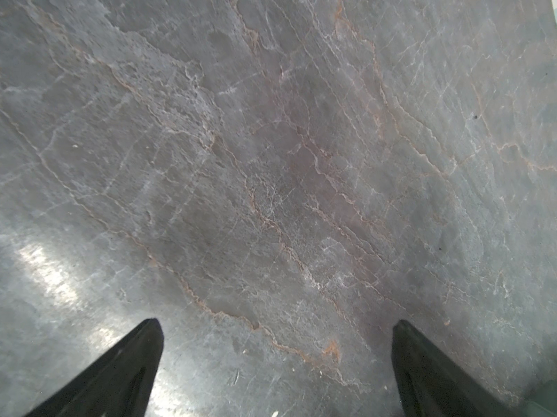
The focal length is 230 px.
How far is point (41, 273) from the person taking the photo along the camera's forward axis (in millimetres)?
110

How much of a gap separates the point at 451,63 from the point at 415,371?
25.6 centimetres

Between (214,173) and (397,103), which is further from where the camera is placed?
(397,103)

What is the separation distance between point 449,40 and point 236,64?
0.688ft

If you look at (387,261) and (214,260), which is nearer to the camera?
(214,260)

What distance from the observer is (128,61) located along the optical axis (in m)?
0.12

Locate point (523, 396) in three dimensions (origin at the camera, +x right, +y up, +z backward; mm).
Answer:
(317, -229, -316)

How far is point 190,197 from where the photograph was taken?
0.443 ft

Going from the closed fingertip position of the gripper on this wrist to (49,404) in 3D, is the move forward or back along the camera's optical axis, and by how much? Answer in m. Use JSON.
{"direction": "back", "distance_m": 0.039}

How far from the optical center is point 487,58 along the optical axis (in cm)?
24.3

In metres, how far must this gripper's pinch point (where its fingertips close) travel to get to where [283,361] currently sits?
0.09

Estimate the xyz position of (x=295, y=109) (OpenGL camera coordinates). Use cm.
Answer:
(1.1, 6.3, -15.9)

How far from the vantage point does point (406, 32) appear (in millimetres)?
195

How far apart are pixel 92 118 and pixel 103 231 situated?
54mm

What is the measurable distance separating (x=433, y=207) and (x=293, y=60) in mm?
176

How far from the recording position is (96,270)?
0.12m

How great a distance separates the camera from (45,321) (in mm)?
112

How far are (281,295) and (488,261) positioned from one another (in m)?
0.25

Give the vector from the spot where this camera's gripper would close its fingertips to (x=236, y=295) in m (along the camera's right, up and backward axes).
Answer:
(-0.025, -0.004, -0.054)

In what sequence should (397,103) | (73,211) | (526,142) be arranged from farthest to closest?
(526,142)
(397,103)
(73,211)

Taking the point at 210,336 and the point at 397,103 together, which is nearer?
the point at 210,336

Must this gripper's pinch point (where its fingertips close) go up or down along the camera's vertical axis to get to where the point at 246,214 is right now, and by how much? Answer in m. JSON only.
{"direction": "up", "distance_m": 0.045}

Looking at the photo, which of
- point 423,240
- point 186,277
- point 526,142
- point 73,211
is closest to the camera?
point 73,211

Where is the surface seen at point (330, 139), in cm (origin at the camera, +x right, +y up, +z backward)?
(3.8, 4.8, -17.2)

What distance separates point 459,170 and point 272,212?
202mm

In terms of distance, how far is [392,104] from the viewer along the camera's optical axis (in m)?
0.19

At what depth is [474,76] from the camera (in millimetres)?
236
